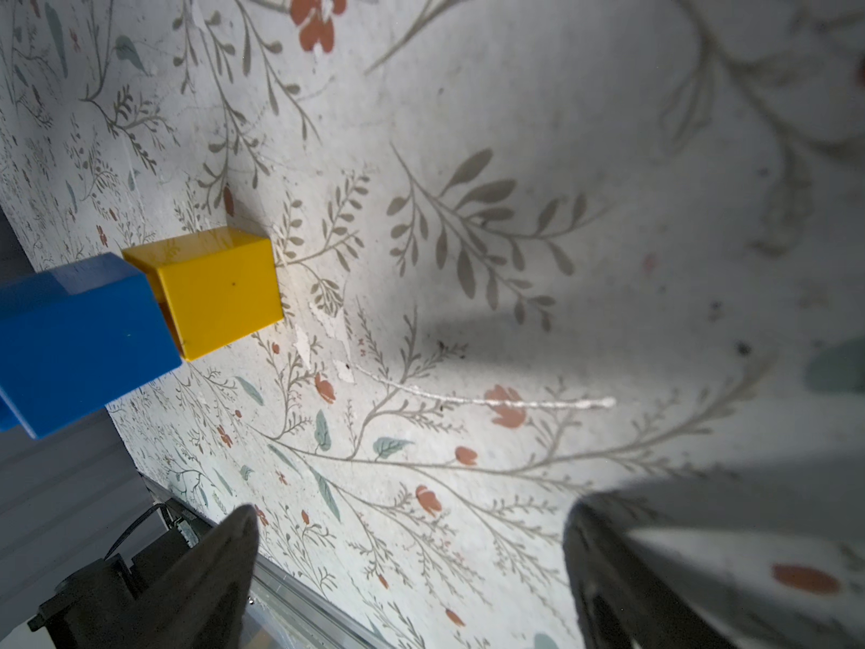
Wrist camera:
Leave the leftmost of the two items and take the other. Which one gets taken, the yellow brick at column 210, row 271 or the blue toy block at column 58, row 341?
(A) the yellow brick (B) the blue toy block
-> A
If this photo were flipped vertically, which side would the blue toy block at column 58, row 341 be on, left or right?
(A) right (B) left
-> B
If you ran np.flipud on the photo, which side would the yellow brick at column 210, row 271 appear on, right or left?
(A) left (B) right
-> A
